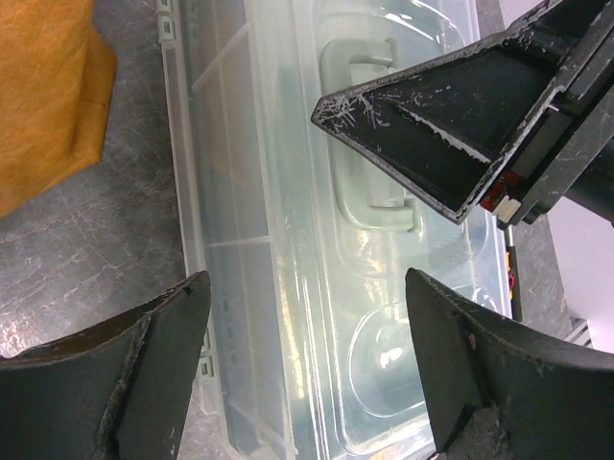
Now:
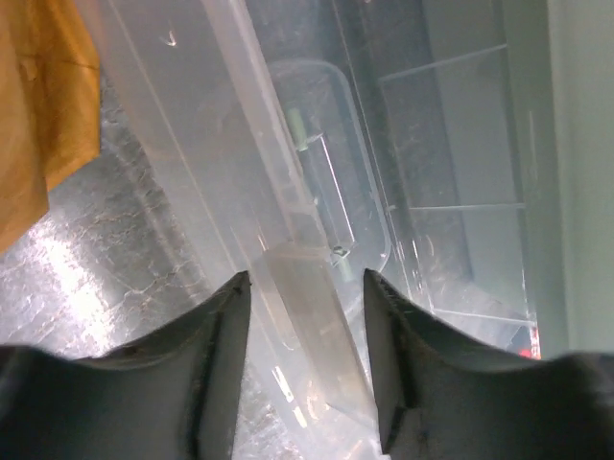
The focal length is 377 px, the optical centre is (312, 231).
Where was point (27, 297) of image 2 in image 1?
[29, 258]
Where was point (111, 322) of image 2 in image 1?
[89, 289]
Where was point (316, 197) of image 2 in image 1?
hidden
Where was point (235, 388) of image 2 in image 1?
on the gripper
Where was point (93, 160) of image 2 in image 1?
[95, 164]
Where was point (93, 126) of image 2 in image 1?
[99, 141]
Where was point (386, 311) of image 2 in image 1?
on the gripper
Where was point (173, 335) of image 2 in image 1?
on the gripper
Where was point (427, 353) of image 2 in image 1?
on the gripper
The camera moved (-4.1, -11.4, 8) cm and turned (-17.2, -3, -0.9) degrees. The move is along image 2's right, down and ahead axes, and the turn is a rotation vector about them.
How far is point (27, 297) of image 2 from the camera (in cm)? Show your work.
Same point in image 1: (29, 258)
Lens distortion: small
Corrected for the turn = (29, 258) rotated by (17.2, 3, 0.9) degrees = (53, 140)
Shift in y = 140 − 297 = -157 px
Pixels from centre = 140 − 231 = -91 px
Depth = (focal length × move down − pixels from centre × move ahead) ÷ shift = (377 × (-11.4) − (-91) × 8) ÷ (-157) = (-4297.8 − (-728)) ÷ (-157) = -3569.8 ÷ (-157) = 22.7 cm
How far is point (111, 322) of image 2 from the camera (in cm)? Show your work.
Same point in image 1: (89, 289)
Lens distortion: small
Corrected for the turn = (89, 289) rotated by (17.2, 3, 0.9) degrees = (115, 172)
Shift in y = 172 − 322 = -150 px
Pixels from centre = 172 − 231 = -59 px
Depth = (focal length × move down − pixels from centre × move ahead) ÷ shift = (377 × (-11.4) − (-59) × 8) ÷ (-150) = (-4297.8 − (-472)) ÷ (-150) = -3825.8 ÷ (-150) = 25.5 cm
